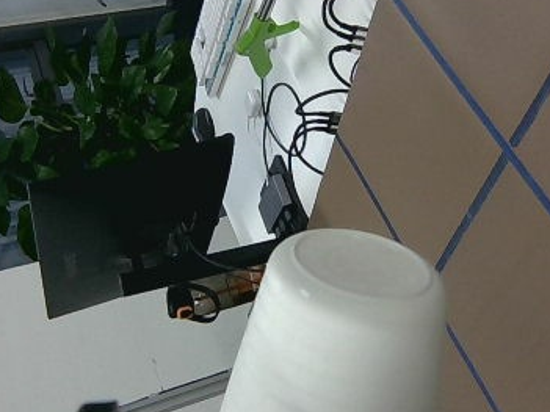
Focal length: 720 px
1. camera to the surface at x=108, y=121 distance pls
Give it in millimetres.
3044 millimetres
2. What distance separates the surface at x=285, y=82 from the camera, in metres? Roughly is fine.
1.23 metres
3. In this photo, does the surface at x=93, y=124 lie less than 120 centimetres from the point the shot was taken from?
no
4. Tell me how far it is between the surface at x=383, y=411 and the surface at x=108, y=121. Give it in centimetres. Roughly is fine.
294 centimetres
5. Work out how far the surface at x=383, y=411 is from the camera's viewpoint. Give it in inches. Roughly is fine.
9 inches
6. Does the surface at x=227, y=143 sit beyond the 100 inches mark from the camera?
no
